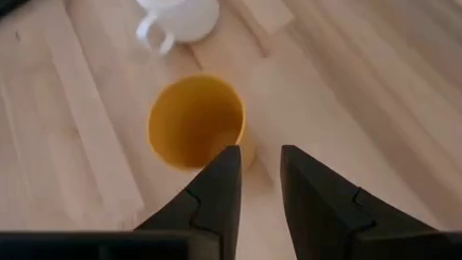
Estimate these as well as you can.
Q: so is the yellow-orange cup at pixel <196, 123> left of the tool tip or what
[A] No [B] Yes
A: [B] Yes
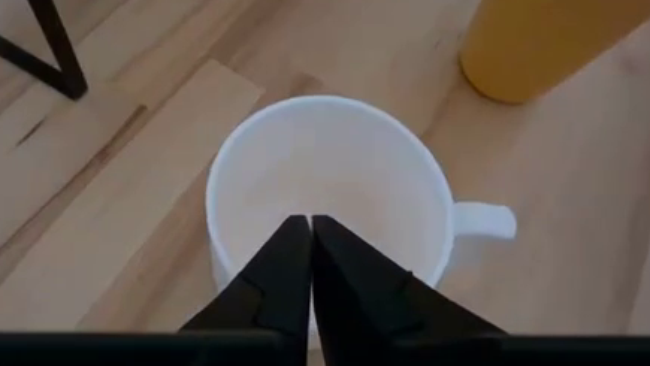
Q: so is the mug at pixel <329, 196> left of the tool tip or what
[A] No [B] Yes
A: [A] No
